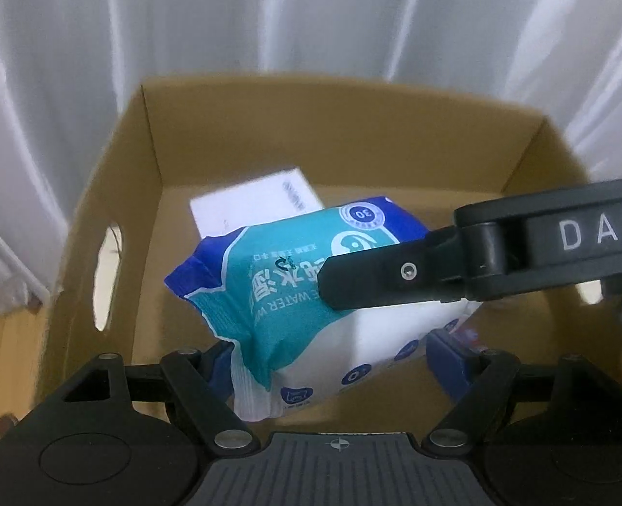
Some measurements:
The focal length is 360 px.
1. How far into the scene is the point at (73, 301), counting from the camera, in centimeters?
17.0 centimeters
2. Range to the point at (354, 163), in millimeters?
332 millimeters
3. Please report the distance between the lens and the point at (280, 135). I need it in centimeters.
30.6 centimeters
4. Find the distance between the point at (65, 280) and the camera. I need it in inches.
6.4 inches
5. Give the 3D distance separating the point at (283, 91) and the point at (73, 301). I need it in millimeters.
217 millimeters
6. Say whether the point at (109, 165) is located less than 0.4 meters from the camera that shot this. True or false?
True
